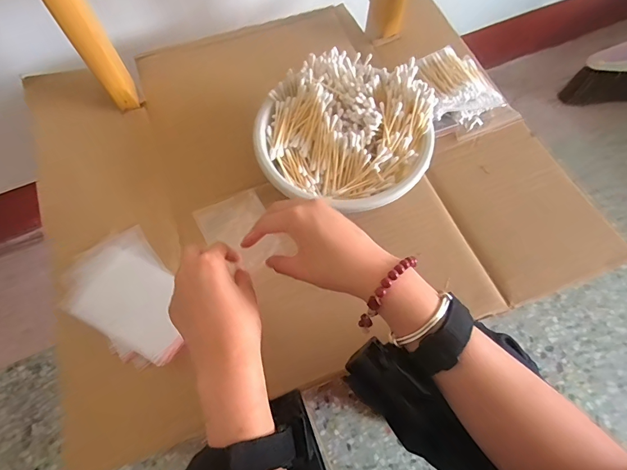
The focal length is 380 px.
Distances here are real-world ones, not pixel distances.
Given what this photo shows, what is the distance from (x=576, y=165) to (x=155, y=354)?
3.869 ft

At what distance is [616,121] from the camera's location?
1080 mm

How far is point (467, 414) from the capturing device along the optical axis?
0.285 m

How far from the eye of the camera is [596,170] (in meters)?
1.047

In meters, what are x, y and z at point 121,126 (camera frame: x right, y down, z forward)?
(-0.253, -0.143, 0.501)

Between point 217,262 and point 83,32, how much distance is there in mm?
306

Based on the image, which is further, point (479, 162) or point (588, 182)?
point (588, 182)

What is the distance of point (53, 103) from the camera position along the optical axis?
50.2 centimetres

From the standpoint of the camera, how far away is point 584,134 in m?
1.071

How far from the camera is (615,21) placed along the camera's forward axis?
1.116m

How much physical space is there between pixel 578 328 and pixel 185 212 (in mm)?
846

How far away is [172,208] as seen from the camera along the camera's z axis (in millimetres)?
464

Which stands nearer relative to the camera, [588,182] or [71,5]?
[71,5]

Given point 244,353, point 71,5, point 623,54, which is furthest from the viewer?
point 623,54

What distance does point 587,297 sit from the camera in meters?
0.849

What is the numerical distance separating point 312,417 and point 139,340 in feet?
1.623

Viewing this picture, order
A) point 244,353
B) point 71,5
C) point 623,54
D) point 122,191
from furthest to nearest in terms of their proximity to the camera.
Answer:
point 623,54 > point 122,191 > point 71,5 > point 244,353

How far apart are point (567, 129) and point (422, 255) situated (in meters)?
0.931

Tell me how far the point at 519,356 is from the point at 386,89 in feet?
1.039

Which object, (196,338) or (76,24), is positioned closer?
(196,338)

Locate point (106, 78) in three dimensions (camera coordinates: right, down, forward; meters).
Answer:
(-0.250, -0.189, 0.460)

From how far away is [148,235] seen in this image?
0.445 metres

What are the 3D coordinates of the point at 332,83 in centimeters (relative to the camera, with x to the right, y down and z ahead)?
(2.2, -17.4, 43.7)
